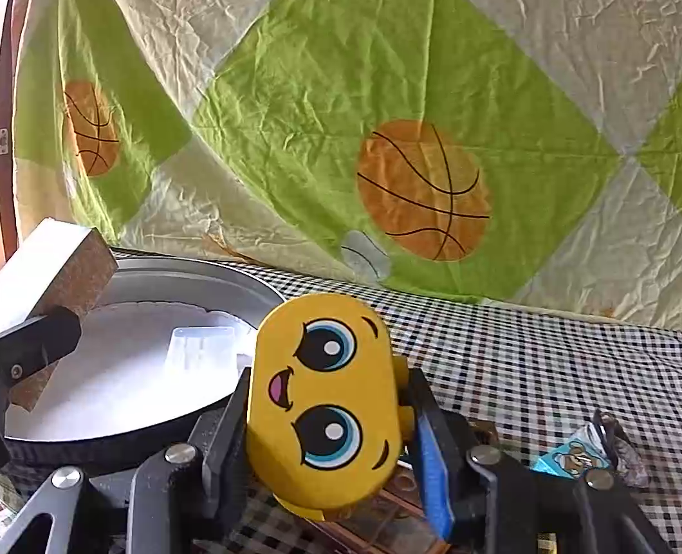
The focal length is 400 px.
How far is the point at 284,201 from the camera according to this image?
1.596ft

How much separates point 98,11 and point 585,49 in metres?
0.70

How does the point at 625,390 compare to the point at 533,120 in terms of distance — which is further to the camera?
the point at 533,120

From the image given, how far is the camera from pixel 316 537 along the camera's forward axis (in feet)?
0.55

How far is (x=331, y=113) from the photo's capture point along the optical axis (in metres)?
0.42

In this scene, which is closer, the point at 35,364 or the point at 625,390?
the point at 35,364

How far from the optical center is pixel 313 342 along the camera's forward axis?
106 millimetres

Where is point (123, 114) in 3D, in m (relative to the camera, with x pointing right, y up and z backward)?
(-0.323, 0.243, -0.490)

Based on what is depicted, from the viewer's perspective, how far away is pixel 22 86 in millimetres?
486

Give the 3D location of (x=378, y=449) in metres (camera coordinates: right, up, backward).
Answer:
(0.009, -0.040, -0.086)

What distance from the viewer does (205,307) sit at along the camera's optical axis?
366mm

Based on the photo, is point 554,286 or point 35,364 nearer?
point 35,364

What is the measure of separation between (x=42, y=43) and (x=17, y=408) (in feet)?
2.18

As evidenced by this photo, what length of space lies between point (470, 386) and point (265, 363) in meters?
0.25

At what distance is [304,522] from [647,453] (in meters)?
0.25

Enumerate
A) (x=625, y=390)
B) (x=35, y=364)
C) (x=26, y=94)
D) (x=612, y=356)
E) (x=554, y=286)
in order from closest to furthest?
(x=35, y=364)
(x=625, y=390)
(x=612, y=356)
(x=554, y=286)
(x=26, y=94)

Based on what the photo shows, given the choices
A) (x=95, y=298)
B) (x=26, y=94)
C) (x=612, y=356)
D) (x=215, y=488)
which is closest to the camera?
(x=215, y=488)

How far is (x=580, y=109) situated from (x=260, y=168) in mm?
386

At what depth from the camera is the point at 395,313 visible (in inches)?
16.95

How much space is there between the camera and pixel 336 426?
0.295 feet

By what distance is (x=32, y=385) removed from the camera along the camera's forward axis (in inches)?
4.25

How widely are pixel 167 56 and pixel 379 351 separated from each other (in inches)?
20.76

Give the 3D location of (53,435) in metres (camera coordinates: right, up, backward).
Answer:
(-0.187, -0.104, -0.192)
